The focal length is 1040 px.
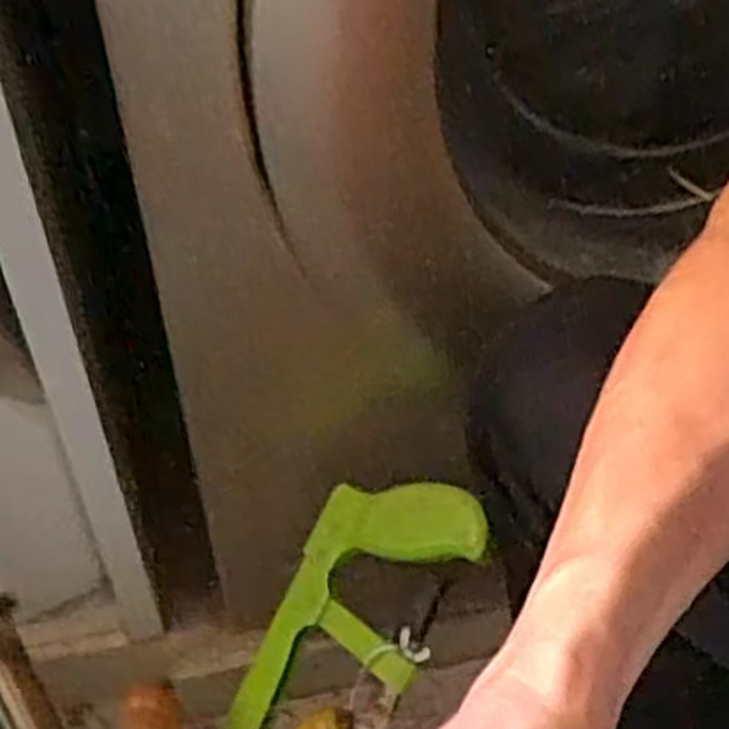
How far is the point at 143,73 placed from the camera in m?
0.458

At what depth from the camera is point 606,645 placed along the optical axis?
30.0 cm

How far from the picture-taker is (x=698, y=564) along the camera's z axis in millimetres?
345

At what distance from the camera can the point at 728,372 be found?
14.00 inches

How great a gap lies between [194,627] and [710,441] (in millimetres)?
530

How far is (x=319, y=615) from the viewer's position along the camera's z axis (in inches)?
23.08

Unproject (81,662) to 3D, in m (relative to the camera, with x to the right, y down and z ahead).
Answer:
(-0.215, 0.228, 0.780)

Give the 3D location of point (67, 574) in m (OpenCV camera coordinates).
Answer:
(-0.211, 0.152, 0.741)

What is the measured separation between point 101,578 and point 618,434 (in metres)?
0.500

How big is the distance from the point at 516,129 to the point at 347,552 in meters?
0.247

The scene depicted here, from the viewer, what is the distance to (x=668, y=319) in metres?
0.374

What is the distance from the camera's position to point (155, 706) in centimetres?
56.2

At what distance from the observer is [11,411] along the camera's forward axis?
66.1 cm

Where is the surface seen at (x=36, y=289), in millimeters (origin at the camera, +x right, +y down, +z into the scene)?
(-175, -37, 588)

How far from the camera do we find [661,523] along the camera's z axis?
0.326 metres
